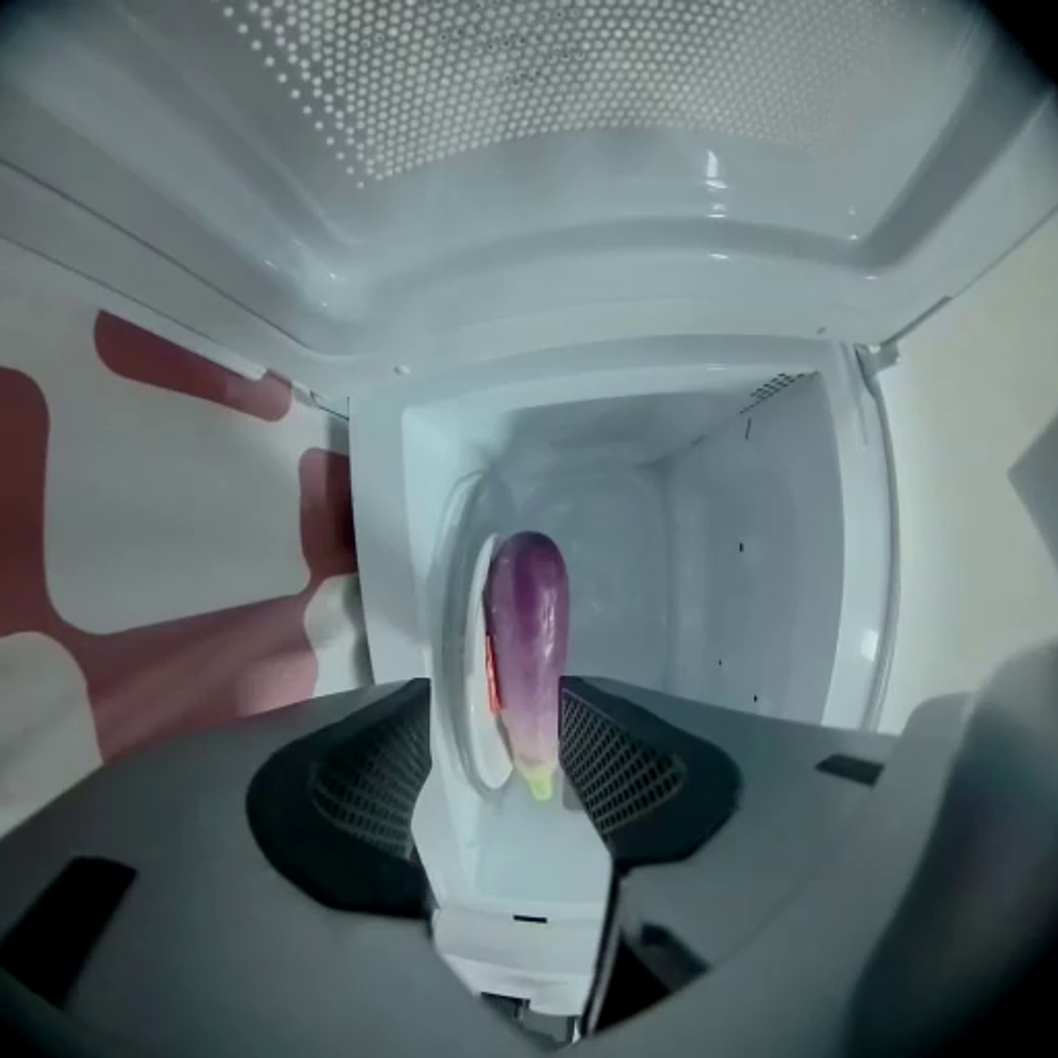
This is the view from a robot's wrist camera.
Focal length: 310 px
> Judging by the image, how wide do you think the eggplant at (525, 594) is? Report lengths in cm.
~3.8cm
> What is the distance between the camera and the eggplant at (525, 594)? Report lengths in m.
~0.149m
